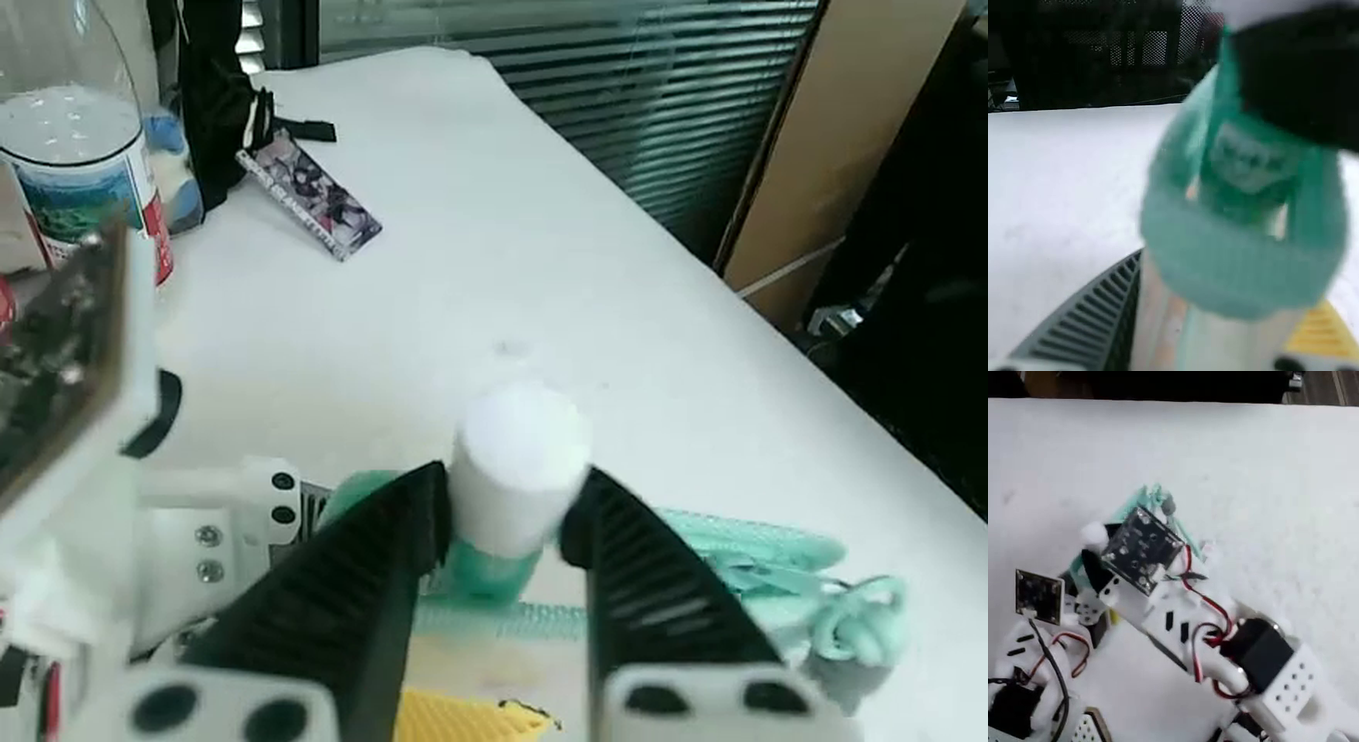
Q1. Which has the lower depth value, the white-capped green stick at pixel (517, 458) or the spot at (584, 291)?
A1. white-capped green stick at pixel (517, 458)

Q2. How far does the white-capped green stick at pixel (517, 458) sit from the spot at (937, 99)? Give it in inches. Roughly is fine.
A2. 64

Q3. What is the depth value of the spot at (638, 628)? Give it in inches. Roughly is fine.
A3. 4

Q4. In the actual world, the spot at (330, 87) is how far from the spot at (703, 639)? Give it in inches. Roughly is fine.
A4. 26

Q5. Is the spot at (937, 99) more than 30 inches from where the picture was taken?
A5. yes

Q6. What's farther from the viewpoint: the spot at (506, 72) or the spot at (418, 134)?
A6. spot at (506, 72)

